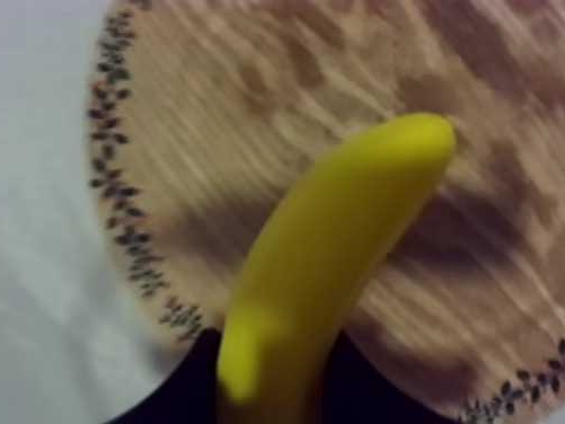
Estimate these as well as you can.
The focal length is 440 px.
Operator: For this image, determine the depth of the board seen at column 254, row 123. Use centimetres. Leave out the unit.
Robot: 21.4
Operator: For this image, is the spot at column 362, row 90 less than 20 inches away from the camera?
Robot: Yes
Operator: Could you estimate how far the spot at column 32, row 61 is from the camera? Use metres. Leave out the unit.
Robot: 0.254
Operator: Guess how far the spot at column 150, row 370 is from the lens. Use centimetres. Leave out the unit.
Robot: 26.8
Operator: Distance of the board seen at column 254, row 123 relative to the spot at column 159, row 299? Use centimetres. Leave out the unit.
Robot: 11.5
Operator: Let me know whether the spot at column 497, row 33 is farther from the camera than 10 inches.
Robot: No
